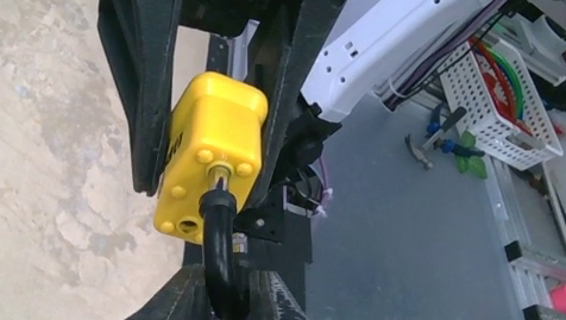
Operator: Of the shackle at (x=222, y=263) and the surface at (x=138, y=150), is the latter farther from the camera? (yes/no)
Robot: yes
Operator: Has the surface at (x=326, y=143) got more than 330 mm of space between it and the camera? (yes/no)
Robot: yes
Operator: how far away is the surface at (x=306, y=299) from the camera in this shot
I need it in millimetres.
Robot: 583 mm
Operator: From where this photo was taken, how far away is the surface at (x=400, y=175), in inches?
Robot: 32.0 in
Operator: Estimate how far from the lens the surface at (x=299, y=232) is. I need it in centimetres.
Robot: 63.1 cm
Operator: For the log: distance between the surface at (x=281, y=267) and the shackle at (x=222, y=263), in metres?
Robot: 0.457 m
